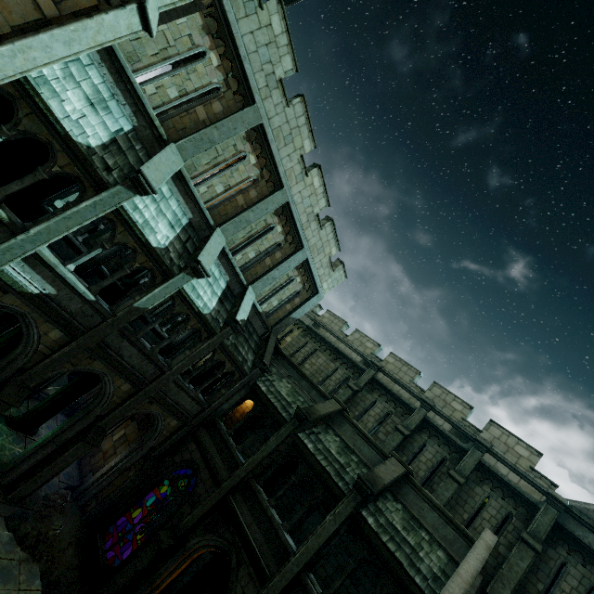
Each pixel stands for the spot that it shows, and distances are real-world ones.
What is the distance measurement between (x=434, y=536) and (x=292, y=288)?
11.4 m

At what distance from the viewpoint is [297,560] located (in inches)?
364

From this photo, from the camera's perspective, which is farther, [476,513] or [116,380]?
[476,513]

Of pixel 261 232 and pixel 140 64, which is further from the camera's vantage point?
pixel 261 232

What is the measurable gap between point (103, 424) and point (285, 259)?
9.93 m

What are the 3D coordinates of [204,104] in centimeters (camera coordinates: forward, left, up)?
(991, 308, 642)

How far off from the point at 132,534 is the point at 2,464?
7127mm

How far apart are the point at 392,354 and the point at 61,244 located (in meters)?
18.0

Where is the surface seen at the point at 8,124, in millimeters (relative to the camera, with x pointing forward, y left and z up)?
(6797, 6595, 3940)

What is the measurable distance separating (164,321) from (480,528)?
19.8 meters

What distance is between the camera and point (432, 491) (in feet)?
43.8

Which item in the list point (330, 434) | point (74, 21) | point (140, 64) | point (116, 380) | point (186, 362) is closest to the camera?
point (74, 21)

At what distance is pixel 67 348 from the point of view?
29.8ft

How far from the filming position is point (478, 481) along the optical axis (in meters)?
13.1

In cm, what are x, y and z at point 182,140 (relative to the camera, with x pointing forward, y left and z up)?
(974, 376, 513)

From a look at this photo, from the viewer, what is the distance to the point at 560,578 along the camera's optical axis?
10.6 metres

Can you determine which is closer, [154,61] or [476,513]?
[154,61]

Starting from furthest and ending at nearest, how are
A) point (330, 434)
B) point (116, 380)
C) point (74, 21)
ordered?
point (330, 434) > point (116, 380) > point (74, 21)

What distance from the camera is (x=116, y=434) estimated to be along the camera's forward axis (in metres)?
14.5

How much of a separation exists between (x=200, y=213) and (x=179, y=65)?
6037mm

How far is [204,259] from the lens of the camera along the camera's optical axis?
35.2 feet

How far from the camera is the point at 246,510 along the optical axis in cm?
1099

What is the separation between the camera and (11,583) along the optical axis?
8477 mm
